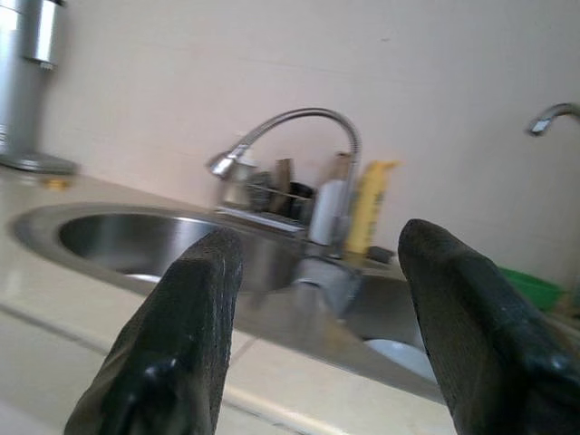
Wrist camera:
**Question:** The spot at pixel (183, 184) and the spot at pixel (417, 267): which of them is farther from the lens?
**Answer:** spot at pixel (183, 184)

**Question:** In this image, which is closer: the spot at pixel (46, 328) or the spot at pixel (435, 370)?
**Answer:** spot at pixel (435, 370)

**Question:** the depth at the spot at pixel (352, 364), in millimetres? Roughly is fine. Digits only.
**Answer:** 288

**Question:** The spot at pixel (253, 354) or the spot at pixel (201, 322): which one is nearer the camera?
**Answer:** spot at pixel (201, 322)

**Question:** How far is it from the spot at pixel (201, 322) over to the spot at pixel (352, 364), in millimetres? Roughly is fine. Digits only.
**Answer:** 257

